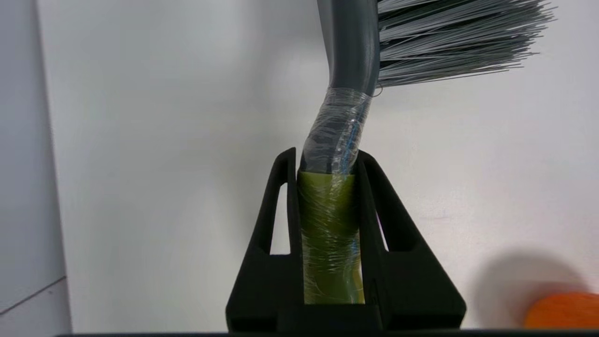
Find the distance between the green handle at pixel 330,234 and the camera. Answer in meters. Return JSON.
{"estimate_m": 0.101}
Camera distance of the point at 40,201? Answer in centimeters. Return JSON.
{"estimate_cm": 22.4}
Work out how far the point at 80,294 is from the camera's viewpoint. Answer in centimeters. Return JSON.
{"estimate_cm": 24.0}
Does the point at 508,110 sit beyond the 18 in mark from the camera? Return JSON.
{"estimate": false}
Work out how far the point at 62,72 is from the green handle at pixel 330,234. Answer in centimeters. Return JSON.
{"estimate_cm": 24.3}
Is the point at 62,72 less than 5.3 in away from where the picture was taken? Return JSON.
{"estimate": false}
